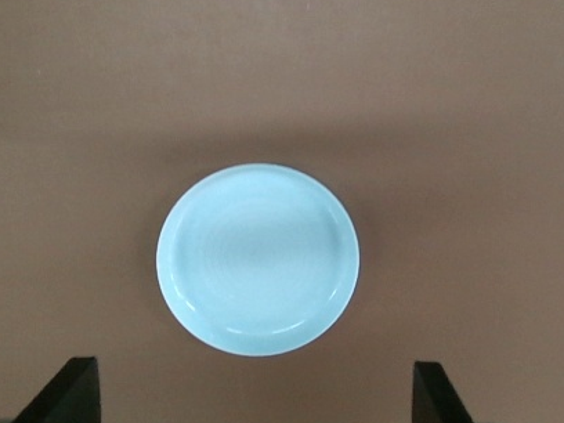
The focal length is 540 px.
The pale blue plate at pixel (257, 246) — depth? 49.8 cm
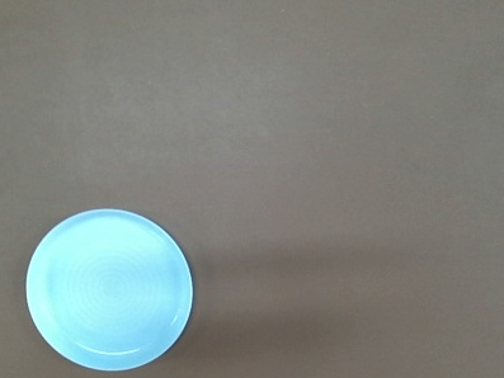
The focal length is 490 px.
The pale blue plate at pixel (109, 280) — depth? 55.8 cm
